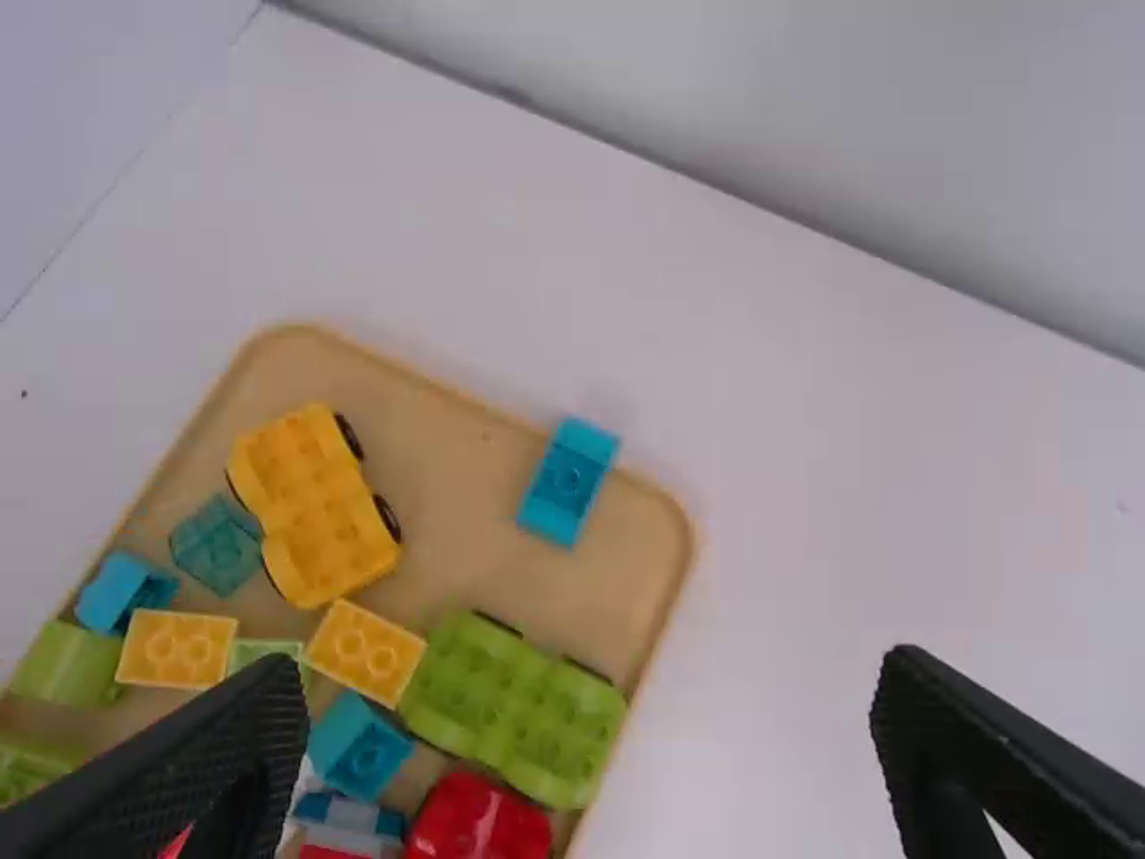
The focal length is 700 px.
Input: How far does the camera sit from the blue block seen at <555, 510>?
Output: around 34.2 centimeters
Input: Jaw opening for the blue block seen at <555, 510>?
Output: around 3.1 centimeters
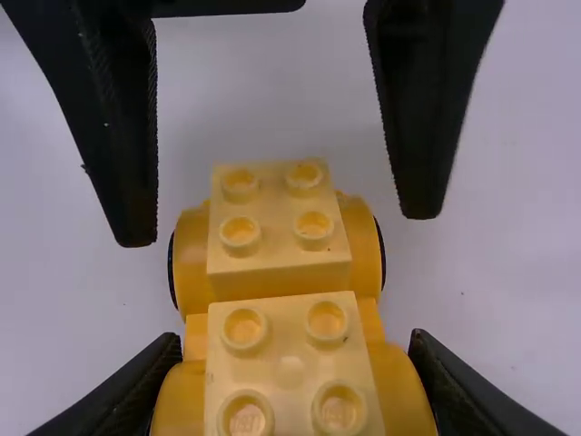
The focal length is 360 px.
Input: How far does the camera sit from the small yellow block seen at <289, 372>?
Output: around 6.8 centimeters
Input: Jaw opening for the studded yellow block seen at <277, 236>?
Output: around 3.2 centimeters
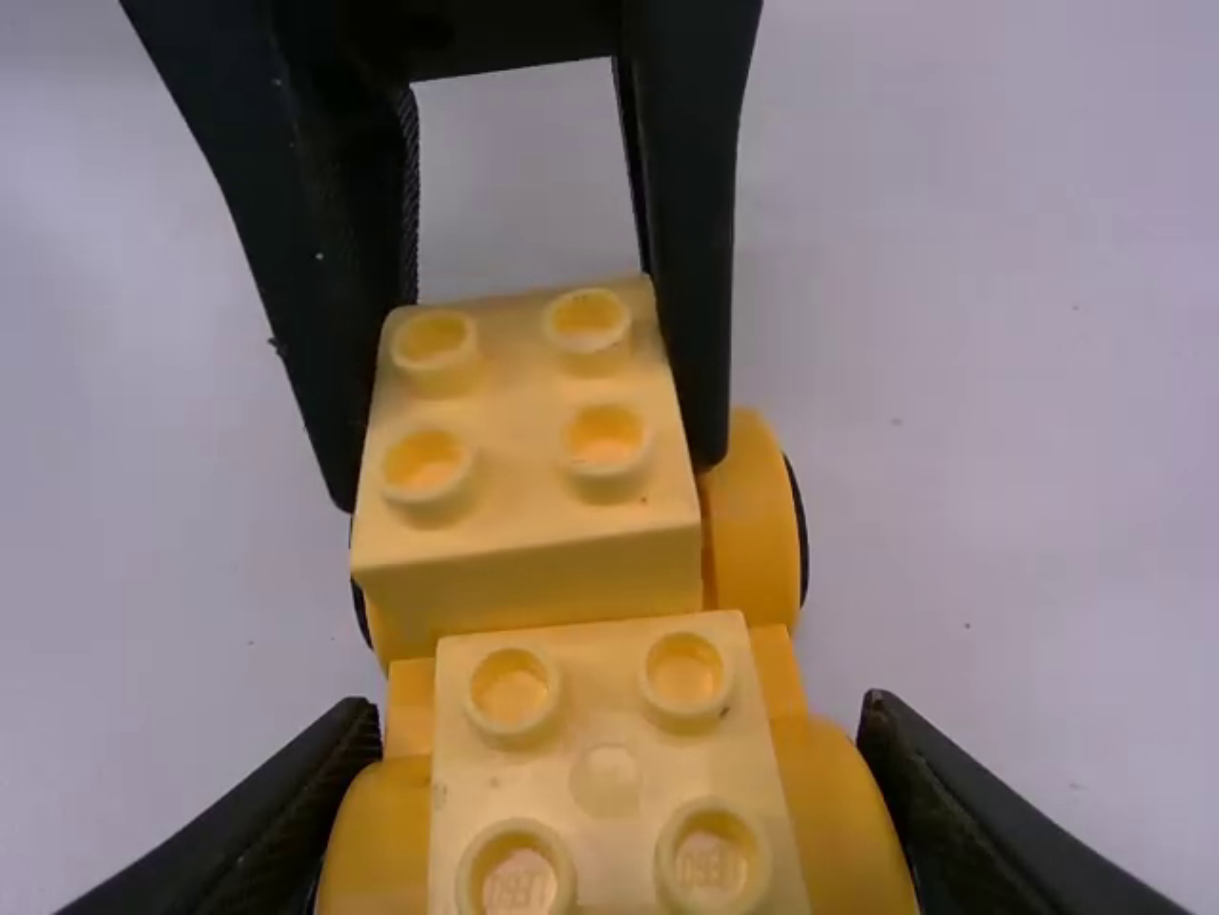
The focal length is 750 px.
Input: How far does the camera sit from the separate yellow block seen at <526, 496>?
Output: around 7.6 centimeters
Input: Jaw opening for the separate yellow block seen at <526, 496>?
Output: around 3.4 centimeters
